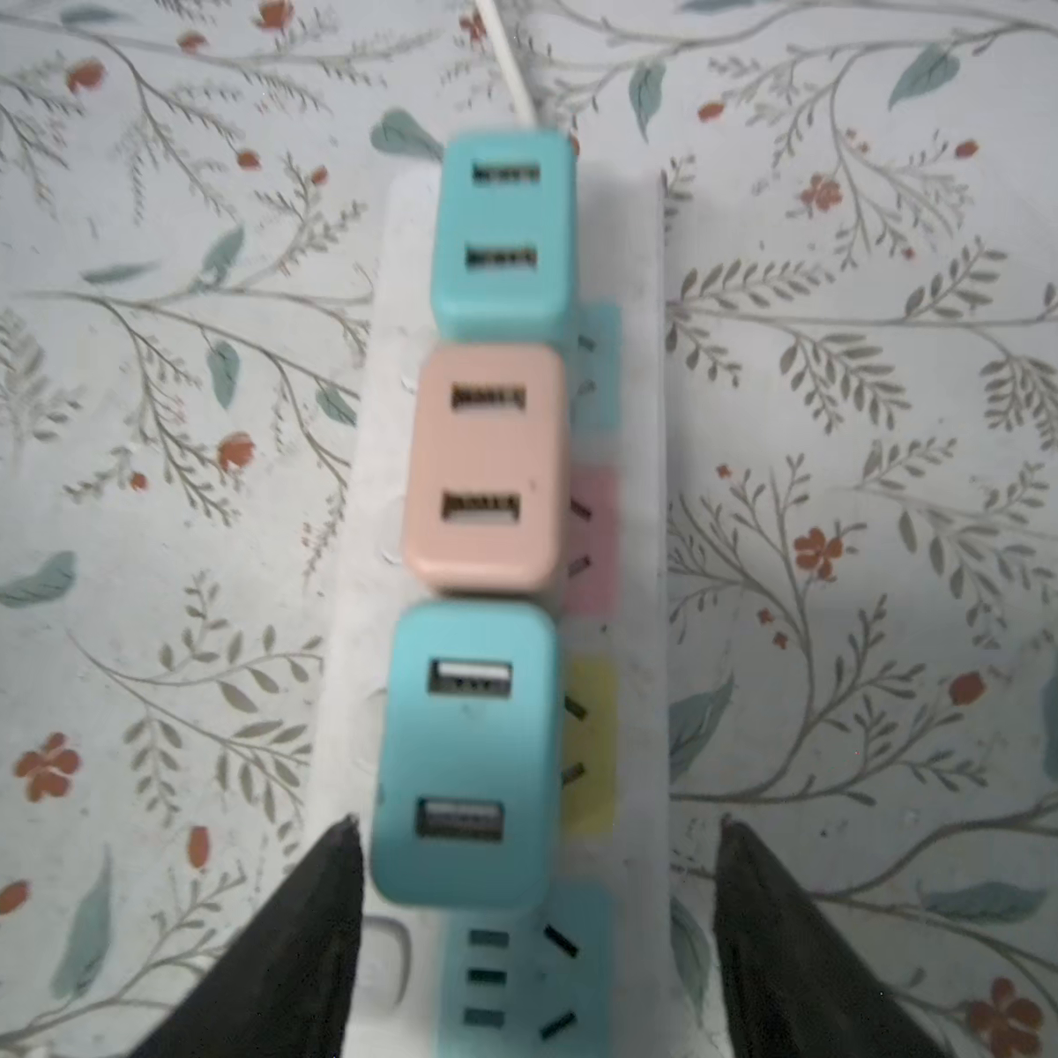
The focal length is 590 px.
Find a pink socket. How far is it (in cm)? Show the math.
Pixel: (491, 431)
Edge pixels: (481, 591), (492, 344)
Size in pixels = sqrt((492 - 481)**2 + (591 - 344)**2) = 247 px
Real size ~ 3.9 cm
Distance = focal length * real size / size in pixels = 590 * 3.9 / 247 = 9.3 cm
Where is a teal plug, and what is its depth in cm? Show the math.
Pixel: (502, 273)
Edge pixels: (500, 341), (512, 132)
Size in pixels = sqrt((512 - 500)**2 + (341 - 132)**2) = 209 px
Real size ~ 4.0 cm
Distance = focal length * real size / size in pixels = 590 * 4.0 / 209 = 11.3 cm
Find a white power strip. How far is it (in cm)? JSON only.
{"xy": [614, 846], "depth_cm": 12.1}
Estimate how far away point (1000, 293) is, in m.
0.182
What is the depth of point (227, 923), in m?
0.149
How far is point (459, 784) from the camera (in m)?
0.084
